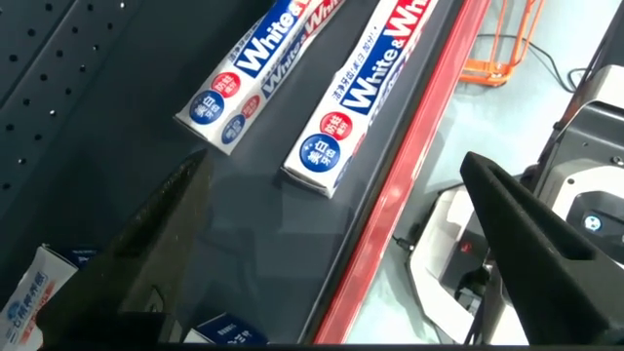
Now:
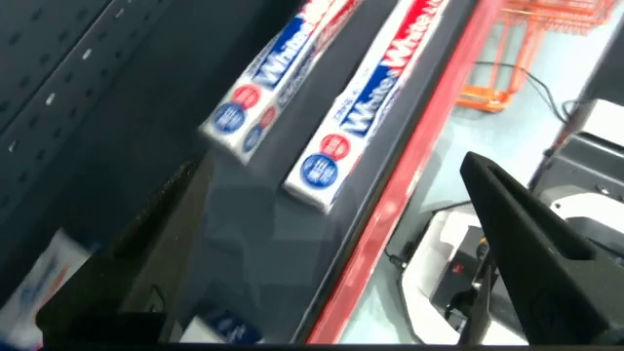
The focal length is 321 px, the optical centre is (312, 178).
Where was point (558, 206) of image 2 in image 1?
[571, 182]
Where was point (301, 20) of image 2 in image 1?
[289, 0]
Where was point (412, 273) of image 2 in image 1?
[420, 255]
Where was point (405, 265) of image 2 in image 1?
[412, 248]
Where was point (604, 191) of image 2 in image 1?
[621, 163]
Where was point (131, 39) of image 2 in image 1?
[109, 30]
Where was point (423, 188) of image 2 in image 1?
[428, 168]
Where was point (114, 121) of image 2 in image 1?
[99, 119]
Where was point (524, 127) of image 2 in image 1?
[528, 99]
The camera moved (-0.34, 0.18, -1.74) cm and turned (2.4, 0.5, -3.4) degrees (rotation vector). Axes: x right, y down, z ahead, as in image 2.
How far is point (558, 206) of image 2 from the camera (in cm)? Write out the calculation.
Same point in image 1: (571, 182)
Lens distortion: small
With the camera's turn undone = (571, 182) rotated by (-2.4, -0.5, 3.4) degrees = (566, 211)
Shift in x = 566 - 558 = 8 px, too small to triangulate
Depth by eye: about 39.0 cm
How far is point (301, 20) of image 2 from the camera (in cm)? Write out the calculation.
Same point in image 1: (289, 0)
Lens distortion: small
With the camera's turn undone = (289, 0) rotated by (-2.4, -0.5, 3.4) degrees = (297, 16)
Shift in x = 297 - 301 = -4 px, too small to triangulate
Depth by eye: about 27.6 cm
